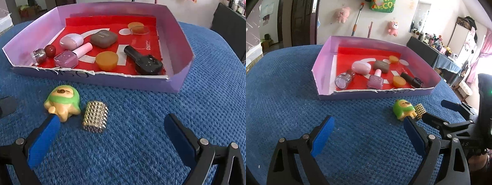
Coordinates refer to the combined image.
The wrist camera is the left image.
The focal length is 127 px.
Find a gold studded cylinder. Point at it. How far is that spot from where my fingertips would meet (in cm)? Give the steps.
Where the fingertips would meet: pixel (112, 113), depth ≈ 12.9 cm
Gold studded cylinder: pixel (95, 117), depth ≈ 12.9 cm
Forward = object depth - fingertip depth = 12.9 - 12.9 = 0.0 cm
Right of the fingertips ≈ -1.7 cm
Down from the fingertips ≈ 0.4 cm
Distance = √(forward² + right² + down²) = √(0.0² + (-1.7)² + 0.4²) = 1.7 cm
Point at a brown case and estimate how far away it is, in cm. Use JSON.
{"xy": [104, 39], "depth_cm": 24.6}
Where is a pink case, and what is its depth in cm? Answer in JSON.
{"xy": [71, 41], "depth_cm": 24.3}
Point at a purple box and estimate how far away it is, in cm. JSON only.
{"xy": [179, 42], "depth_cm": 16.9}
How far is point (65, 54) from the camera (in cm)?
21.0
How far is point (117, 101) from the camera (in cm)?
16.7
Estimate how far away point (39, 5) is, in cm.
319.2
